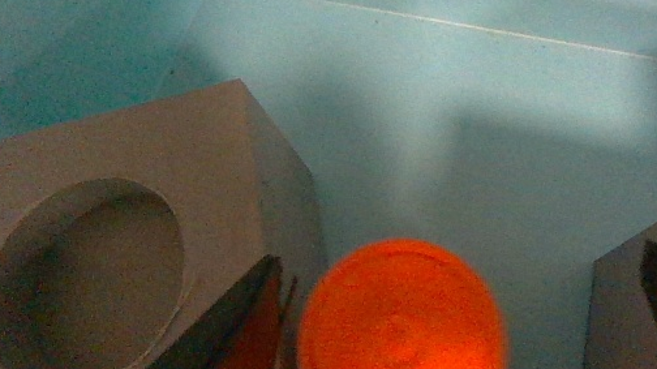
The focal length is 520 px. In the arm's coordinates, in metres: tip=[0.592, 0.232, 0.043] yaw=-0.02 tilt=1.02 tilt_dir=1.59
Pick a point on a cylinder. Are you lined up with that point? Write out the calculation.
Cylinder: at (400, 338)
Going straight down, the gripper lands at: (438, 281)
Error right in the image ≈ -0.009 m
Error up in the image ≈ -0.012 m
Image right, in the arm's axes = (cos(yaw), sin(yaw)) = (cos(-0.02), sin(-0.02)) = (1.000, -0.020)
Image up, in the arm's axes = (-sin(yaw), cos(yaw)) = (0.020, 1.000)
Move = error right × image right + error up × image up = -0.009 × (1.000, -0.020) + (-0.012) × (0.020, 1.000) = (-0.009, -0.012) m
New position = tip + move = (0.592, 0.232) + (-0.009, -0.012) = (0.583, 0.220) m
Distance to move = √((-0.009)² + (-0.012)²) = 0.015 m
Lined up (within 0.02 m)? 0.015 < 0.02, so yes
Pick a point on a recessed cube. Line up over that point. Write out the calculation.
Recessed cube: at (112, 243)
Going straight down, the gripper lands at: (438, 281)
Error right in the image ≈ -0.086 m
Error up in the image ≈ 0.013 m
Image right, in the arm's axes = (cos(yaw), sin(yaw)) = (cos(-0.02), sin(-0.02)) = (1.000, -0.020)
Image up, in the arm's axes = (-sin(yaw), cos(yaw)) = (0.020, 1.000)
Move = error right × image right + error up × image up = -0.086 × (1.000, -0.020) + 0.013 × (0.020, 1.000) = (-0.086, 0.015) m
New position = tip + move = (0.592, 0.232) + (-0.086, 0.015) = (0.506, 0.247) m
Distance to move = √((-0.086)² + 0.015²) = 0.087 m
Lined up to begin with (within 0.02 m)? 0.087 ≥ 0.02, so no
